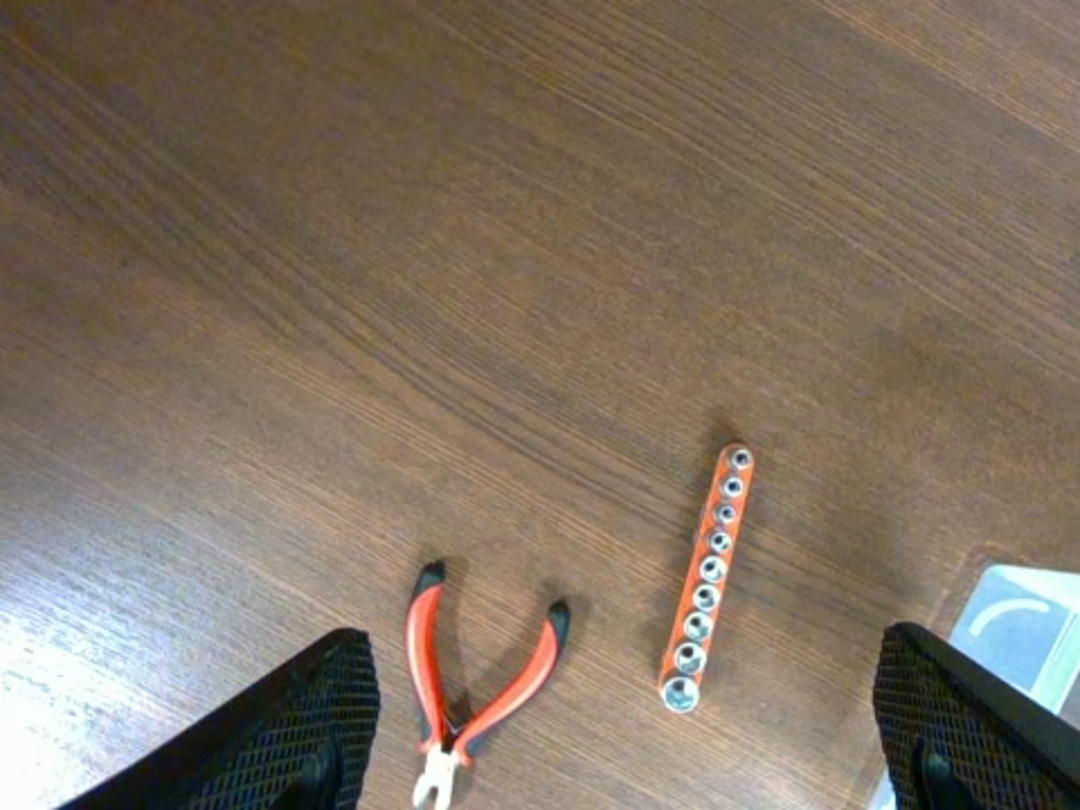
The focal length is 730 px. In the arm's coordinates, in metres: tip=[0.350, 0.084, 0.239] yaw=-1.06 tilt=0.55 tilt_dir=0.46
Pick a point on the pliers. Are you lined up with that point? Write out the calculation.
Pliers: pixel (453, 743)
Spot straight below the gripper: (612, 529)
Error right in the image ≈ -0.070 m
Error up in the image ≈ -0.095 m
Image right, in the arm's axes = (cos(yaw), sin(yaw)) = (cos(-1.06), sin(-1.06)) = (0.489, -0.872)
Image up, in the arm's axes = (-sin(yaw), cos(yaw)) = (0.872, 0.489)
Move = error right · image right + error up · image up = -0.070 · (0.489, -0.872) + (-0.095) · (0.872, 0.489) = (-0.117, 0.015) m
Goal = tip + move = (0.350, 0.084) + (-0.117, 0.015) = (0.233, 0.099) m
Length of the move = √((-0.117)² + 0.015²) = 0.118 m
Lined up (within 0.02 m)? 0.118 ≥ 0.02, so no
